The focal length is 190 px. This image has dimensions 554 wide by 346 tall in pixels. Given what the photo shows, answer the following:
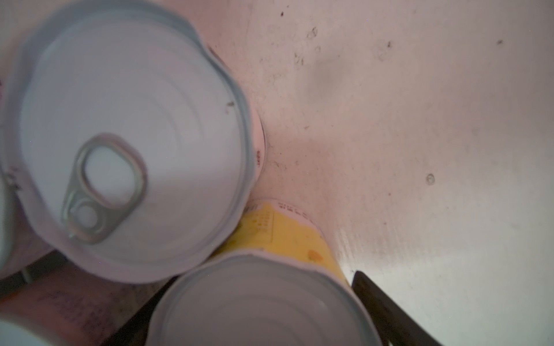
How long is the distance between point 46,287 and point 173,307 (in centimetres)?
5.7

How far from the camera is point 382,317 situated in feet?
0.23

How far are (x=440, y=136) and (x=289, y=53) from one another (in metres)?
0.09

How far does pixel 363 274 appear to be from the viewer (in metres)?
0.09

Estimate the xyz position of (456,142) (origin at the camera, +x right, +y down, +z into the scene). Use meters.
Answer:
(0.105, -0.016, 0.107)

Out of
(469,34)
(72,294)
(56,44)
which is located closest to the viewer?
(56,44)

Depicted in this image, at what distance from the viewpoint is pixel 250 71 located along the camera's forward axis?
110 millimetres

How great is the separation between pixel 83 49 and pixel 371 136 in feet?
0.41

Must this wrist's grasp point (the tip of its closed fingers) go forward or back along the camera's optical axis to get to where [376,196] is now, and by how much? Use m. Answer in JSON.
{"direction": "forward", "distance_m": 0.019}

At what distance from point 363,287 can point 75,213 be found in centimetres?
11.0

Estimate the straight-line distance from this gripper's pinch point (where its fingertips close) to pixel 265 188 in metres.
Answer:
0.05

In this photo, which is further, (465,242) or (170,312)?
(465,242)

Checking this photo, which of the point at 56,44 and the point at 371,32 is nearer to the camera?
the point at 56,44

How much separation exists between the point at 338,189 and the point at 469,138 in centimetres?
7.5

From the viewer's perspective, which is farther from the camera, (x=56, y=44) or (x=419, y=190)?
(x=419, y=190)

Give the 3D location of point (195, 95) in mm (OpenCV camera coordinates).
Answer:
(-20, -20, 54)

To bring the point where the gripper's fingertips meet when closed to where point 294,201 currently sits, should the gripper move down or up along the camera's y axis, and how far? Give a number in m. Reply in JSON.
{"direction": "up", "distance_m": 0.034}

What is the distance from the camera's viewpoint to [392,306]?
0.228 feet

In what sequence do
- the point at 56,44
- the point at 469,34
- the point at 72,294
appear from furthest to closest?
the point at 469,34 → the point at 72,294 → the point at 56,44

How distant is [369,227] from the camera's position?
0.12m

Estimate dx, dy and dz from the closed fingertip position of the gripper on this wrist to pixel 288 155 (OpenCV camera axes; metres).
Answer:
(0.014, -0.060, 0.020)

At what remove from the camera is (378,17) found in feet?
0.34

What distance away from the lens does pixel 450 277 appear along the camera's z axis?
0.12 m

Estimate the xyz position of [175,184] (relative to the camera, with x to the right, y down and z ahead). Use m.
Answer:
(-0.027, 0.004, 0.058)

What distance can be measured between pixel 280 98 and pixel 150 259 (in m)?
0.09

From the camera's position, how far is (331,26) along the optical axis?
0.10 m

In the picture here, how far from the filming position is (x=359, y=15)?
0.10m
